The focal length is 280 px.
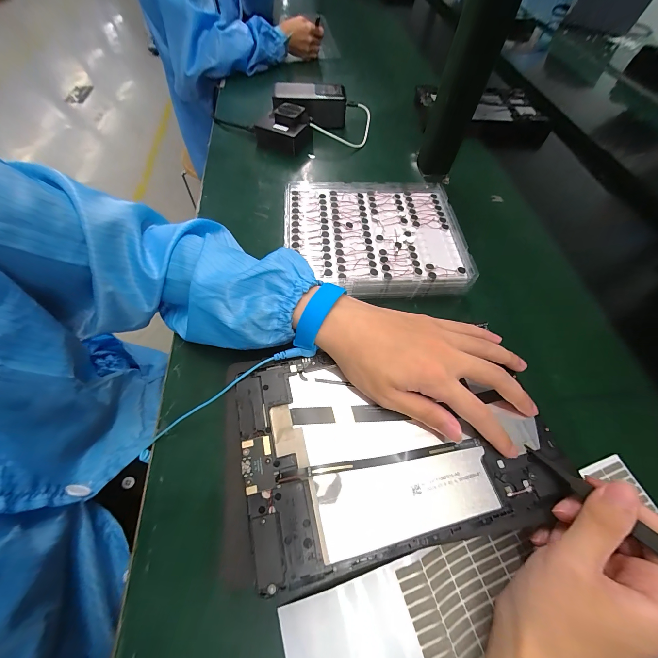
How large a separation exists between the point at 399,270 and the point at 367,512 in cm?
23.4

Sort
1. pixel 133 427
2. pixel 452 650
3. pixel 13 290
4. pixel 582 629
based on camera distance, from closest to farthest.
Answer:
pixel 582 629
pixel 452 650
pixel 13 290
pixel 133 427

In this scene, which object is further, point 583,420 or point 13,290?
point 583,420

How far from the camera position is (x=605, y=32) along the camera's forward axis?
0.939 metres

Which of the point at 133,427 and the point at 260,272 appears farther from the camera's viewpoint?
the point at 133,427

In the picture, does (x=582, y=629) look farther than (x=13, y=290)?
No

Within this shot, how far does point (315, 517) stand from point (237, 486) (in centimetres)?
5.8

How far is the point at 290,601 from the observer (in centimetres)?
19.8

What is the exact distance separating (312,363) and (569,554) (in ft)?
0.657

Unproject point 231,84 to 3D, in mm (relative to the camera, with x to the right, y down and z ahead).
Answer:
(-220, -551, 637)

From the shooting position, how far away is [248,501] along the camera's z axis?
0.194m

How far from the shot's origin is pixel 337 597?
7.64 inches

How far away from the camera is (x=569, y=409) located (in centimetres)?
28.6

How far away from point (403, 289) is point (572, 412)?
8.20 inches

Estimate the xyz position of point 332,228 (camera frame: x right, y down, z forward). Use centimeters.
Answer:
(0.4, -12.3, 34.6)

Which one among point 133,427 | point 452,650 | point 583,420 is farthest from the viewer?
point 133,427

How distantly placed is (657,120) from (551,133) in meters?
0.648

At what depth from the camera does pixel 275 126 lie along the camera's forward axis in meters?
0.471

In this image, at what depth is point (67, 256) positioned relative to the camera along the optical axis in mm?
232

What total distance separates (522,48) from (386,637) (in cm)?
195.5

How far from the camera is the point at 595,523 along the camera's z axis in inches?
6.51

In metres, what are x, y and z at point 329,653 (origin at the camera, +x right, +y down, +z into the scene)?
(0.000, 0.210, 0.183)

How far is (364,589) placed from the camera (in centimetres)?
19.6
